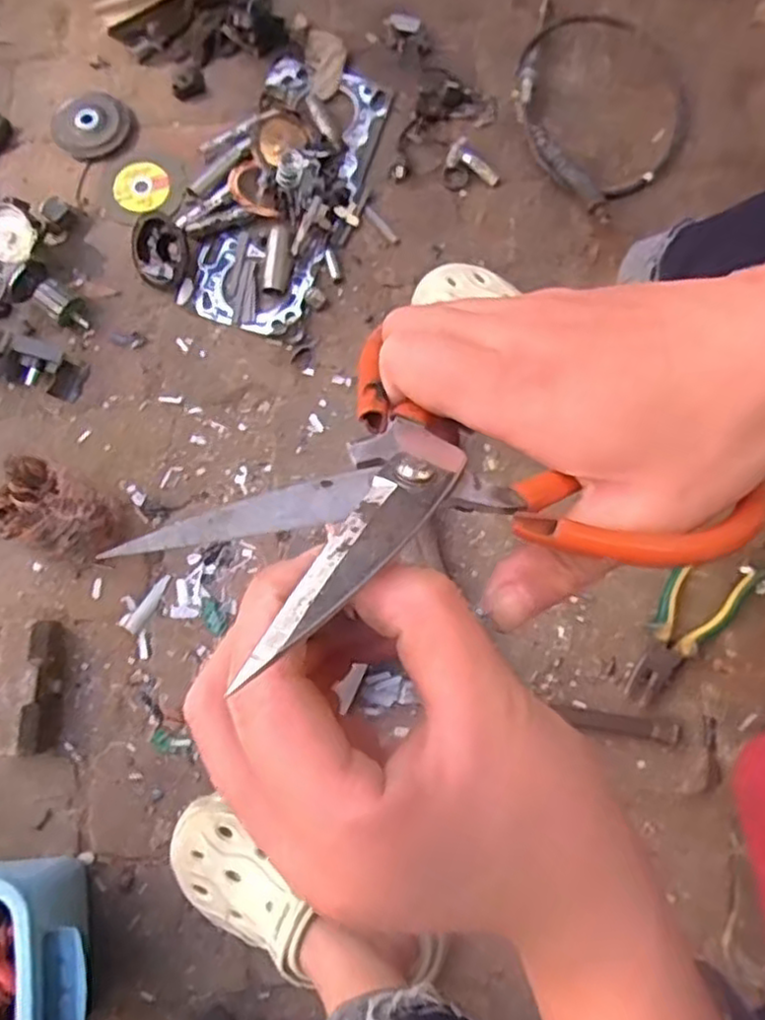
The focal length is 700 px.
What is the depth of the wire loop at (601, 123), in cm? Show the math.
Opposite edges: (590, 14), (590, 210)
True size ≈ 22.2 cm
Size in the image = 210 - 14 = 196 px
Depth = focal length · true size / size in the image = 700 · 22.2 / 196 = 79.3 cm
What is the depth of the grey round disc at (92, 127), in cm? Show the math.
Opposite edges: (50, 125), (134, 125)
True size ≈ 10.0 cm
Size in the image = 134 - 50 = 84 px
Depth = focal length · true size / size in the image = 700 · 10.0 / 84 = 83.3 cm
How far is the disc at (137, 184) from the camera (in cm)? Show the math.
Opposite edges: (111, 188), (171, 188)
True size ≈ 6.7 cm
Size in the image = 171 - 111 = 60 px
Depth = focal length · true size / size in the image = 700 · 6.7 / 60 = 78.2 cm
